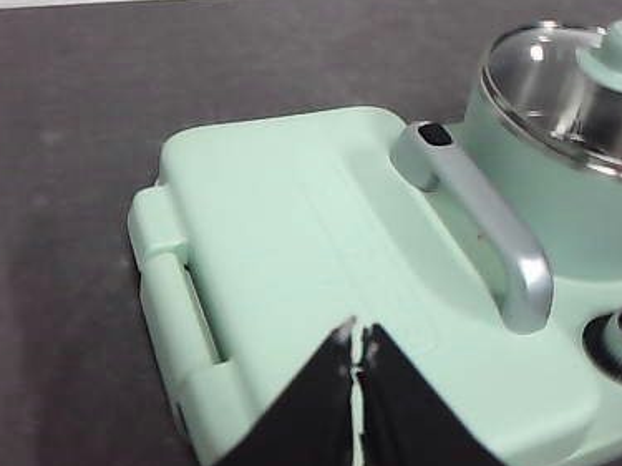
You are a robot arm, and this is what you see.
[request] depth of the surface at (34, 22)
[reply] 26.9 inches
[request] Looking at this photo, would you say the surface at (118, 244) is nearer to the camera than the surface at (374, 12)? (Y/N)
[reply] Y
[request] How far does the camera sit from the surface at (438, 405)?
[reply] 3.7 inches
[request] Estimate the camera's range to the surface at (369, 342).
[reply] 4.5 inches
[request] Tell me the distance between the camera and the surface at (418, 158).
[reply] 16.9 inches
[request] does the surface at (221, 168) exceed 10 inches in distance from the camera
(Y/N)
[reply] Y
